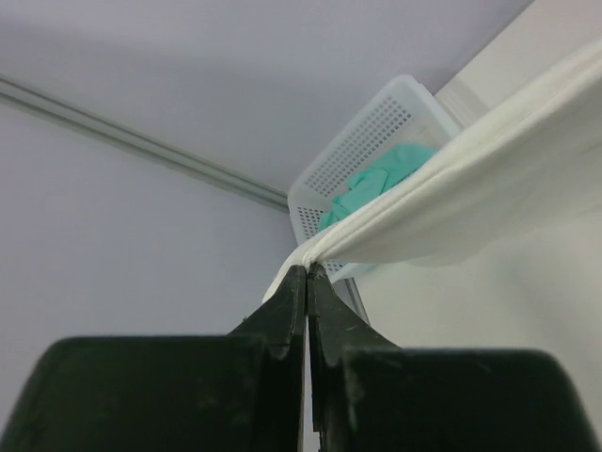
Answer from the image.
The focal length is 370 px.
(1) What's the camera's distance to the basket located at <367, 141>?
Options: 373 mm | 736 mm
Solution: 736 mm
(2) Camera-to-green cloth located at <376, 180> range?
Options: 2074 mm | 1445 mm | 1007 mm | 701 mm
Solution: 701 mm
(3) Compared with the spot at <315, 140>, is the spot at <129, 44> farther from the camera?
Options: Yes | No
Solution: No
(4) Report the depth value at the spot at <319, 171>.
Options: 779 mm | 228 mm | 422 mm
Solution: 779 mm
